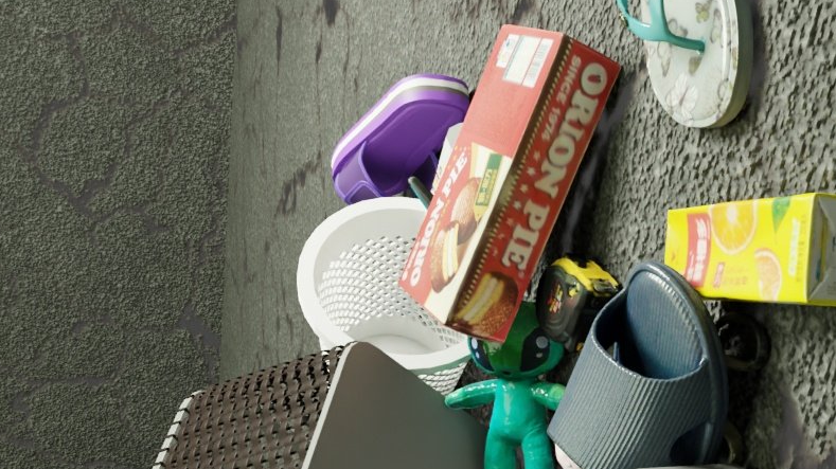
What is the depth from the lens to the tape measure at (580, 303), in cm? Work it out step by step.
Edges: (595, 262), (545, 336)
Physical span across the line of sight ≈ 7.0 cm
Span in pixels = √((595 − 545)² + (336 − 262)²) = 89 px
Focal length ≈ 970 px
Distance = focal length × physical span ÷ span in pixels = 970 × 7.0 ÷ 89 = 76.3 cm
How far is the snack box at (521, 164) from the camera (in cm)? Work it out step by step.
Edges: (568, 35), (443, 325)
Physical span across the line of sight ≈ 25.4 cm
Span in pixels = √((568 − 443)² + (325 − 35)²) = 316 px
Distance = focal length × physical span ÷ span in pixels = 970 × 25.4 ÷ 316 = 78.0 cm
